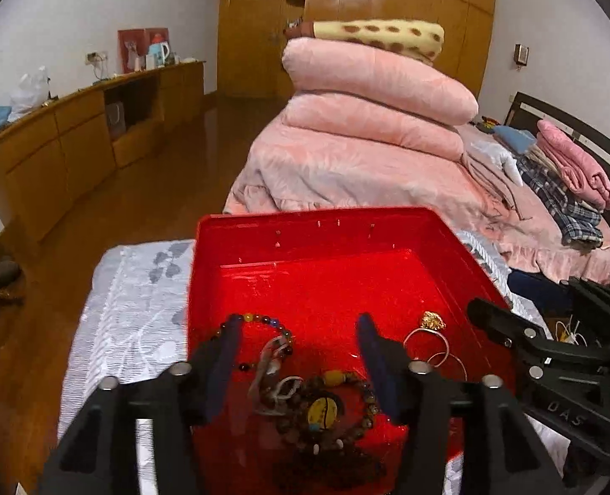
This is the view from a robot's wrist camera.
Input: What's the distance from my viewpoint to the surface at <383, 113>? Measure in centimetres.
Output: Around 69.9 centimetres.
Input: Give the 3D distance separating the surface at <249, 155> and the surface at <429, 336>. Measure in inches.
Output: Around 24.1 inches.
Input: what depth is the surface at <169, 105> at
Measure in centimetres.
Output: Around 167.6 centimetres.
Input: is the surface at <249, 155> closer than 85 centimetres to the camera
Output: Yes.
